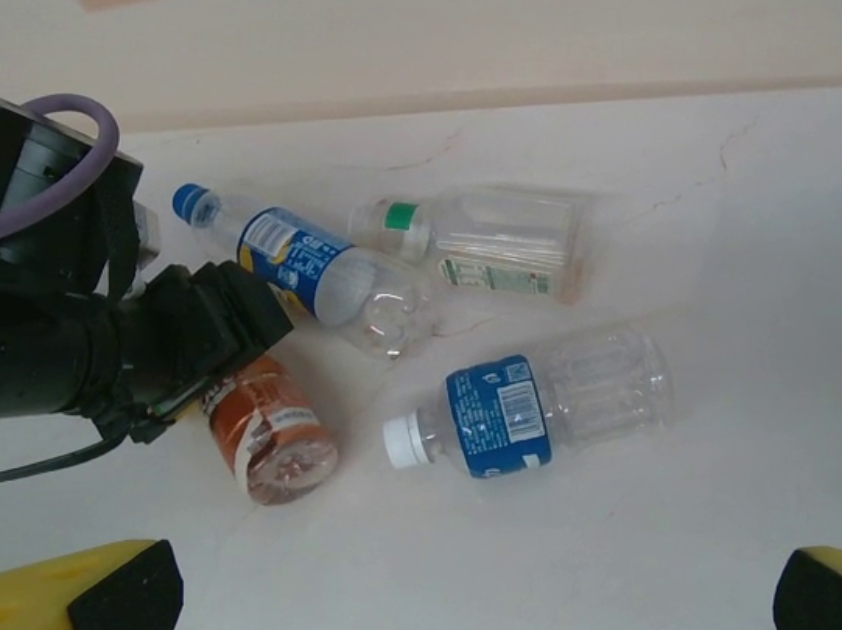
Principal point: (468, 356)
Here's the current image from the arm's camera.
hey, could you tell me where the green label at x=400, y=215 is compared to the gripper's fingertips? i'd like x, y, z in millimetres, with the camera's axes being x right, y down, z forward.
Answer:
-47, -129, 321
Suppose the fingertips of the gripper sit at the origin. Along the camera axes, x right, y down, z forward, where is the white-capped bottle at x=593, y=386, in millimetres?
Answer:
73, -16, 269
